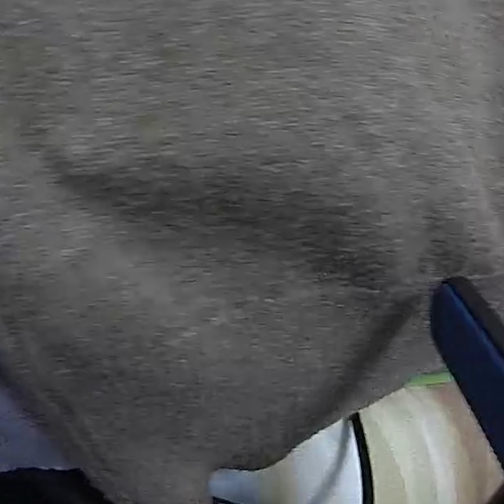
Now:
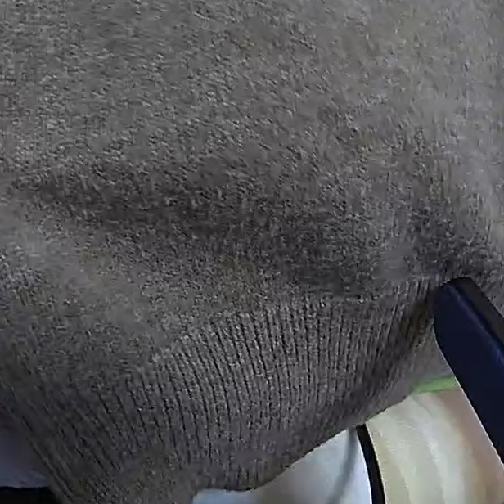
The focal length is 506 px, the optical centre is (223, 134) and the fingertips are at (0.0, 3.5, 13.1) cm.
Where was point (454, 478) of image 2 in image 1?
[446, 468]
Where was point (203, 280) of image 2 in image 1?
[233, 267]
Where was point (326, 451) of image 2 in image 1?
[326, 435]
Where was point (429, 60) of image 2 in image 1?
[432, 75]
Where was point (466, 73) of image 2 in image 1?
[465, 87]
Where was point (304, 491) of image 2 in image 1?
[302, 473]
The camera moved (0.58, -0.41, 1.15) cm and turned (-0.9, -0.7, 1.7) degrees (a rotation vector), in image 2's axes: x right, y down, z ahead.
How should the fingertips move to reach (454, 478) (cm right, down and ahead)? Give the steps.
Match in image 1: (446, 468)
Lens distortion: too large to triangulate
Depth by eye ≈ 15.6 cm
Right of the camera ≈ 9.5 cm
Down from the camera ≈ 14.1 cm
Offset = (right, down, depth) − fingertips = (9.5, 14.1, 15.6) − (0.0, 3.5, 13.1) = (9.5, 10.6, 2.5) cm
Between the fingers? no
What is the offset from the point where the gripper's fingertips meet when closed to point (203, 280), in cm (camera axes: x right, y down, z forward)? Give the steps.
Match in image 1: (233, 267)
Lens distortion: too large to triangulate
Depth by eye ≈ 9.1 cm
Right of the camera = (x − centre x) × depth ÷ focal length = (203 − 223) × 9.1 ÷ 506 = -0.4 cm
Down from the camera = (y − centre y) × depth ÷ focal length = (280 − 134) × 9.1 ÷ 506 = 2.6 cm
Offset = (right, down, depth) − fingertips = (-0.4, 2.6, 9.1) − (0.0, 3.5, 13.1) = (-0.4, -0.9, -4.0) cm
Between the fingers? maybe
